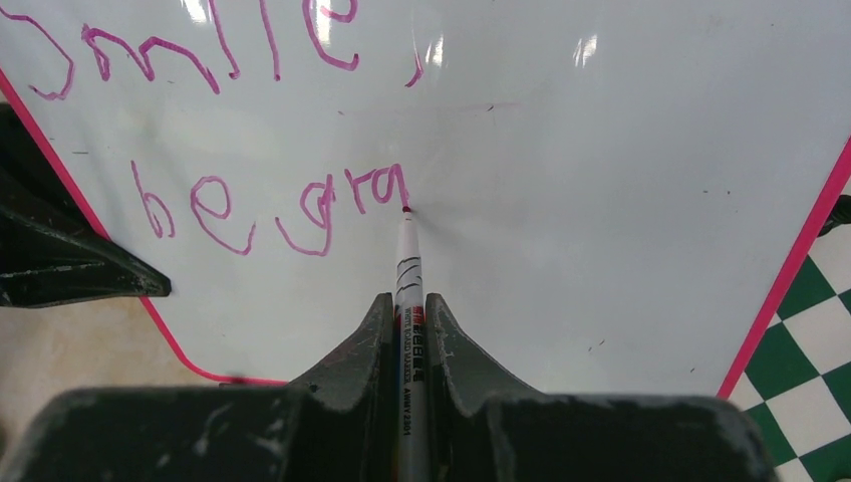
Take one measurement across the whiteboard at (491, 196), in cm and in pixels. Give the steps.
Actual size ~ 34.6 cm
Edge pixels: (76, 196), (818, 196)
Size in the image = 818 - 76 = 742 px
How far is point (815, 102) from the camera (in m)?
0.15
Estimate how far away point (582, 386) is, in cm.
25.6
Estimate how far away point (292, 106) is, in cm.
18.1
